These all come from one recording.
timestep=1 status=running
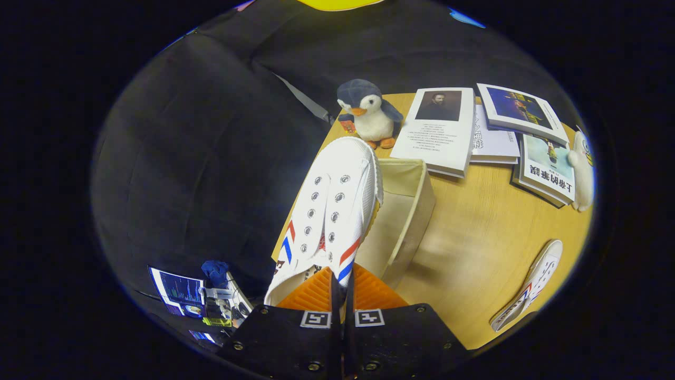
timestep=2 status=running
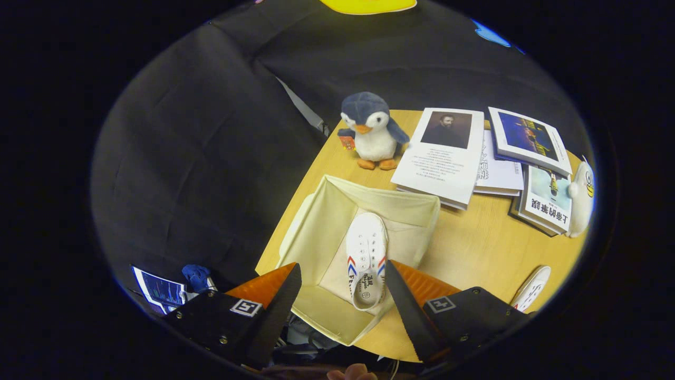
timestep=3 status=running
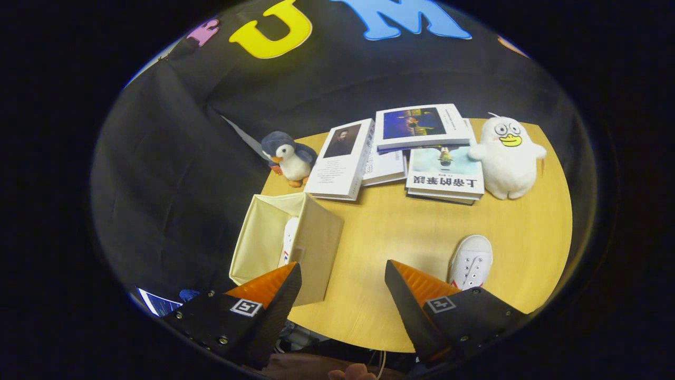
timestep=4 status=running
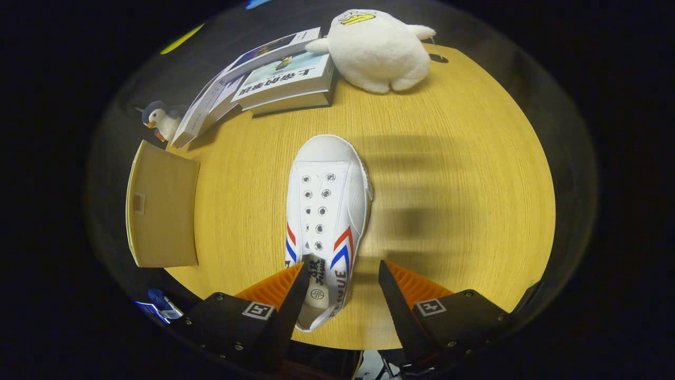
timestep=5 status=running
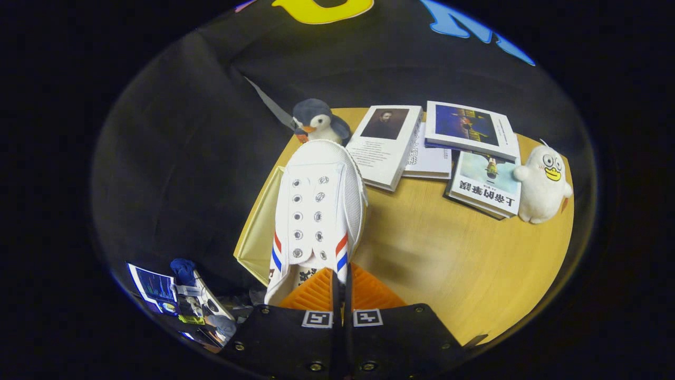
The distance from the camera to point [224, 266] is 93.2 cm.
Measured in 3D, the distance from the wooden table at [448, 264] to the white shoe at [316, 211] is 34.5 cm.
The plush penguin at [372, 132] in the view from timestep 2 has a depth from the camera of 35.1 cm.
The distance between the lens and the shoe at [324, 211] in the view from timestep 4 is 15.4 cm.
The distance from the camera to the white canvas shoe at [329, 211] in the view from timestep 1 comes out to 13.5 cm.
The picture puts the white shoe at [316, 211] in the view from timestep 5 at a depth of 13.7 cm.
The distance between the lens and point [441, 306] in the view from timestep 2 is 6.1 cm.
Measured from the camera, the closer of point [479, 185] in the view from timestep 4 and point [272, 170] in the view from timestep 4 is point [479, 185] in the view from timestep 4.
